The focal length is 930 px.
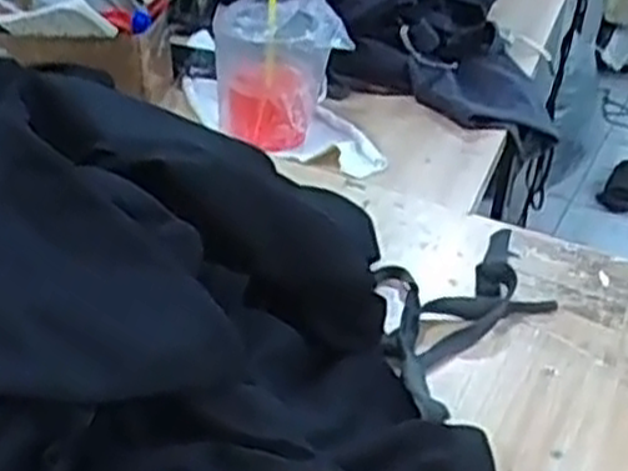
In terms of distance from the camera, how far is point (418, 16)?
1.138 metres

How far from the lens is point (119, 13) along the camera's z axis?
993 mm

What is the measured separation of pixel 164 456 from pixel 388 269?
32.5 centimetres

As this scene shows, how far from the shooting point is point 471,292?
74.8 cm

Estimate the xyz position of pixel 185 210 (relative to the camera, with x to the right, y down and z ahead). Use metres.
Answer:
(-0.077, -0.015, 0.557)

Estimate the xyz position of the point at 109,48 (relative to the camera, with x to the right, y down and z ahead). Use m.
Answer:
(-0.221, -0.202, 0.991)

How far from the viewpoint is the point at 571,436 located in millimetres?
621

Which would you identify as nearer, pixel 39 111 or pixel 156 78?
pixel 39 111

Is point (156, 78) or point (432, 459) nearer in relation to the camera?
point (432, 459)

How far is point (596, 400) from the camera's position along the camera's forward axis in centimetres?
65.2

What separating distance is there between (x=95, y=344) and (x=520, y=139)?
2.532 ft

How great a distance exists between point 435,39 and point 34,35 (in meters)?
0.475

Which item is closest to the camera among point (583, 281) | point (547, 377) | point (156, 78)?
point (547, 377)

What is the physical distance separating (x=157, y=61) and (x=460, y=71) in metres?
0.360

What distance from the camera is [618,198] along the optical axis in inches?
87.29

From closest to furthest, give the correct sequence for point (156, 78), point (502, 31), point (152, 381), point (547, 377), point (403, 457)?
point (152, 381) < point (403, 457) < point (547, 377) < point (156, 78) < point (502, 31)

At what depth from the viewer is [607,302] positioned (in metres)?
0.747

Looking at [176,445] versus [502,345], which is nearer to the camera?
[176,445]

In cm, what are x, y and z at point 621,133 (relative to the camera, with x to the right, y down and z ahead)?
(79.5, -26.6, 245.8)

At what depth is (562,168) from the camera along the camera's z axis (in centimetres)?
221.1

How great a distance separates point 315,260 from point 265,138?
40.5cm

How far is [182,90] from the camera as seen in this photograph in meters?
1.094

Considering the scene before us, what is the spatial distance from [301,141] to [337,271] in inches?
15.89
